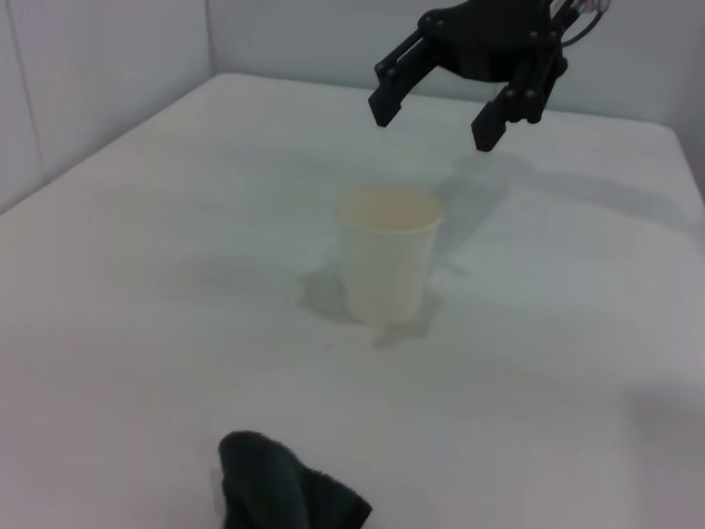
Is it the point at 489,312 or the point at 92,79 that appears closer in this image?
the point at 489,312

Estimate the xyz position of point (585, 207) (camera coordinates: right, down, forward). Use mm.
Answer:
(220, -53, 645)

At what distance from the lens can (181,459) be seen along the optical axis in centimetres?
35.5

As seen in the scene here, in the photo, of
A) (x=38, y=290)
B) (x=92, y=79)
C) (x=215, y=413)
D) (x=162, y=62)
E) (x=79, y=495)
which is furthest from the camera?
(x=162, y=62)

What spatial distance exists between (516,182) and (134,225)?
1.213ft

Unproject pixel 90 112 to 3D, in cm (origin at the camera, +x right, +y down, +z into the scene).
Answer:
(-26.2, -15.2, 67.8)

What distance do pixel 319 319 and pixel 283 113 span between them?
1.355 ft

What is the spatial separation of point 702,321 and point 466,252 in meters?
0.18

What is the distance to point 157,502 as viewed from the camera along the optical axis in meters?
0.33

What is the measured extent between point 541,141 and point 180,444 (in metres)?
0.57

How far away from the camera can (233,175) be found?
660 millimetres

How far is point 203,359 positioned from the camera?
1.393 ft

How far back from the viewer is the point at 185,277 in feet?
1.65

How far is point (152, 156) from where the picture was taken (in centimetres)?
68.4

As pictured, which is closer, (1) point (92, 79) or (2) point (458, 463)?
(2) point (458, 463)

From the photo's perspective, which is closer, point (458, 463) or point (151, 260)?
point (458, 463)

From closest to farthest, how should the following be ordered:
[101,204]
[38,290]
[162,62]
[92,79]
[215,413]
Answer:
[215,413] → [38,290] → [101,204] → [92,79] → [162,62]

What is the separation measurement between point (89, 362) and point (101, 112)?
1.198 ft

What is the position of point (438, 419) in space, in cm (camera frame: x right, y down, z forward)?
(5.0, 9.0, 39.3)

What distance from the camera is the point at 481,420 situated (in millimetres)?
395

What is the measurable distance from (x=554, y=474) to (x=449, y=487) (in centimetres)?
6.0

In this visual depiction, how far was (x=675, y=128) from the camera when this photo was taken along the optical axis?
85.9cm

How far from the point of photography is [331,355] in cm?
43.7
